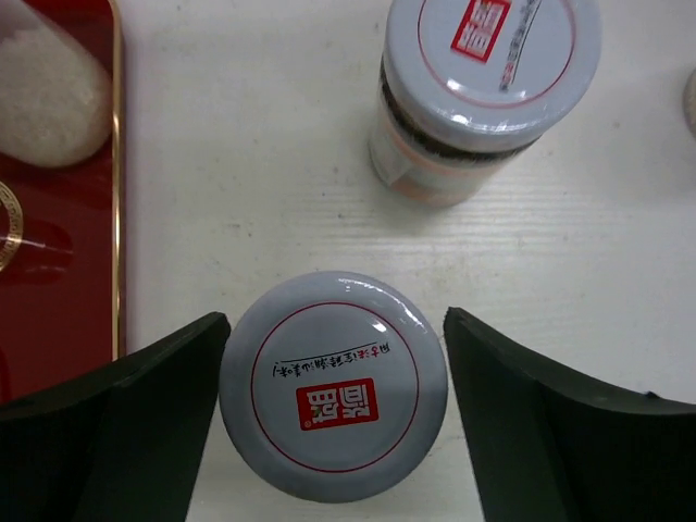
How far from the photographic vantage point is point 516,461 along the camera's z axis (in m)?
0.087

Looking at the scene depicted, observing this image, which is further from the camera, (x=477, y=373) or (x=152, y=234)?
(x=152, y=234)

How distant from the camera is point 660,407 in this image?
0.198 ft

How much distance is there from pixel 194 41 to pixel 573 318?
0.776ft

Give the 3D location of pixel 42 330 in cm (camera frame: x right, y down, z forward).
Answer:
(-14.9, 3.2, 20.5)

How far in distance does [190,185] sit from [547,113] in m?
0.164

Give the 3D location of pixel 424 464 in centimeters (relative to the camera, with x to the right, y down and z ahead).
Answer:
(3.5, 9.5, 20.2)

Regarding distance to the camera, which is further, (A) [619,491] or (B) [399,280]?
(B) [399,280]

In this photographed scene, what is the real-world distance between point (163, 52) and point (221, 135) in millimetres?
54

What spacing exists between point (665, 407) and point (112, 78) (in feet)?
0.804

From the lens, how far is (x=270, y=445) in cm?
10.7

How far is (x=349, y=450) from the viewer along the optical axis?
0.107 meters

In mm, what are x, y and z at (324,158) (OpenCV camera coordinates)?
(-13, -53, 214)

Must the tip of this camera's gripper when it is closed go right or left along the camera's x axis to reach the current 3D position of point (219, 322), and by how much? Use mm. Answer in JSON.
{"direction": "left", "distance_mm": 38}

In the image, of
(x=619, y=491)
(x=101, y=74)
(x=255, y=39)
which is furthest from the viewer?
(x=255, y=39)

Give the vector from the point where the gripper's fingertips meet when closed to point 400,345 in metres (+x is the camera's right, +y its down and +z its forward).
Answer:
(0.018, 0.001, -0.041)

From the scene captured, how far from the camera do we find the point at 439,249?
0.210 meters

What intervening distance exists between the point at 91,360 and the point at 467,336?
179mm

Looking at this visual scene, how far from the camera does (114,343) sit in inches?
7.52

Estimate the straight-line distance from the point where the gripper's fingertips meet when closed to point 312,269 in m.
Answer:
0.064

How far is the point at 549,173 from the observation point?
213mm

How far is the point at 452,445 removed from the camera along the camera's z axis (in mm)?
202

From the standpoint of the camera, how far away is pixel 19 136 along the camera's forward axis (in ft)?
0.592

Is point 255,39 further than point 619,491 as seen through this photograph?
Yes

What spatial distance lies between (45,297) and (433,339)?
19.5cm

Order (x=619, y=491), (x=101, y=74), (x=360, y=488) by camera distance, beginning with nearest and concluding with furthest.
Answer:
1. (x=619, y=491)
2. (x=360, y=488)
3. (x=101, y=74)

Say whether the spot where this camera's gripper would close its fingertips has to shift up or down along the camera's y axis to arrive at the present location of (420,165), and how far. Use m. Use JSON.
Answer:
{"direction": "up", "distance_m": 0.055}
